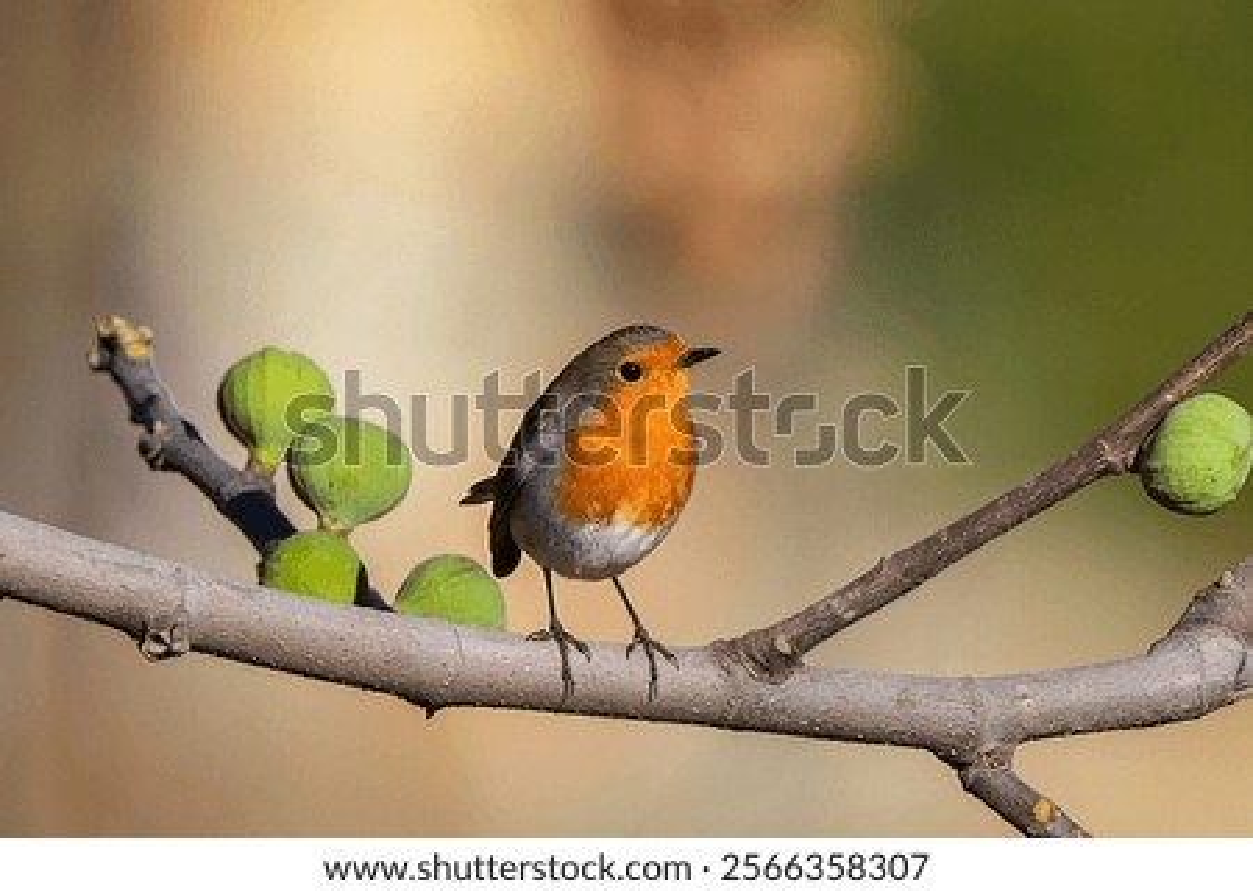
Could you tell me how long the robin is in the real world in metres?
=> It measures roughly 0.145 m.
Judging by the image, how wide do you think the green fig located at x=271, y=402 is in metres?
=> 0.038 m, roughly.
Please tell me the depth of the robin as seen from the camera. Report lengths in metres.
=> Roughly 1.189 m from the viewpoint.
